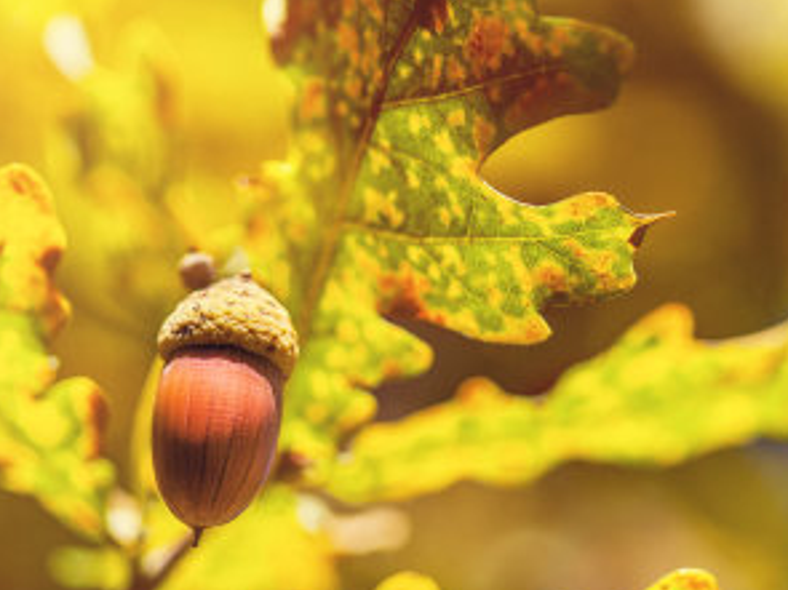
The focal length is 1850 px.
What's the distance between the acorn located at 220,399 and the acorn cap located at 233,324?
=> 1.1 centimetres
Could you check if the acorn located at 220,399 is closer to the camera than 8 centimetres? Write 1 for yes and 0 for no.
=> 0
Give me the range from the camera to the acorn cap located at 233,324.
=> 19.0 centimetres
the depth at the surface at 597,89?
=> 18.6 centimetres
What's the z-distance of the surface at 460,444 from the camera?
=> 22.8 centimetres
Along the viewing direction, how far away is the surface at 279,262?
=> 20.0 centimetres
What's the depth of the surface at 199,420 in this frame?
=> 17.9 centimetres
What is the Euclidean distance between the surface at 597,89 and the surface at 460,444?
=> 5.9 centimetres
